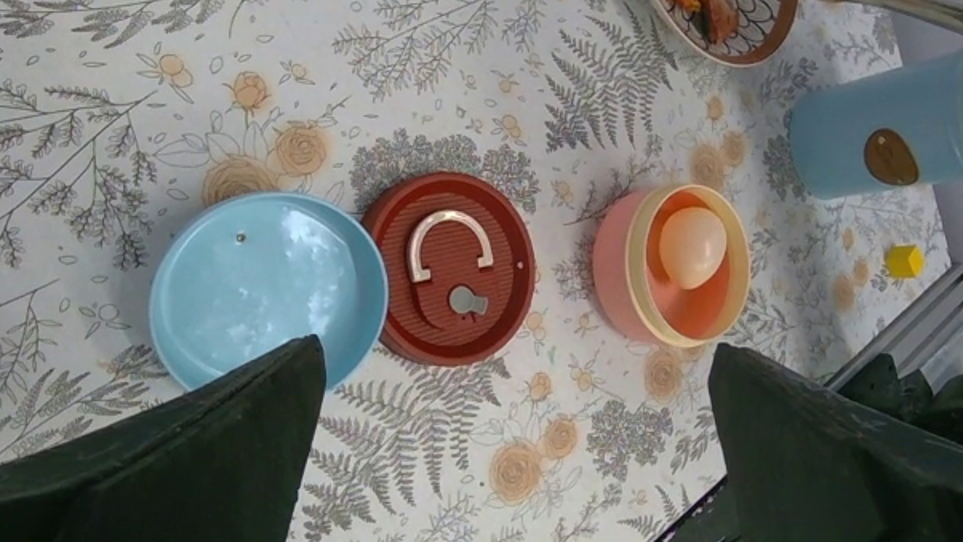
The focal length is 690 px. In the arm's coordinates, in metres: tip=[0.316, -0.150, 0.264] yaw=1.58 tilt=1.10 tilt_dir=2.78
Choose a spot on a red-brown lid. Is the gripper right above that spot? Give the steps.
Red-brown lid: at (440, 210)
Where the gripper would land: (242, 352)
Offset right in the picture: about 0.103 m
Offset up in the picture: about 0.082 m
Picture right, in the arm's axes = (cos(yaw), sin(yaw)) = (cos(1.58), sin(1.58)) = (-0.009, 1.000)
Picture up, in the arm's axes = (-sin(yaw), cos(yaw)) = (-1.000, -0.009)
Move = offset right * picture right + offset up * picture up = 0.103 * (-0.009, 1.000) + 0.082 * (-1.000, -0.009) = (-0.083, 0.102) m
Target = tip + move = (0.316, -0.150) + (-0.083, 0.102) = (0.233, -0.048) m
Distance to move = sqrt((-0.083)^2 + 0.102^2) = 0.132 m
Lined up (within 0.02 m)? 0.132 >= 0.02, so no
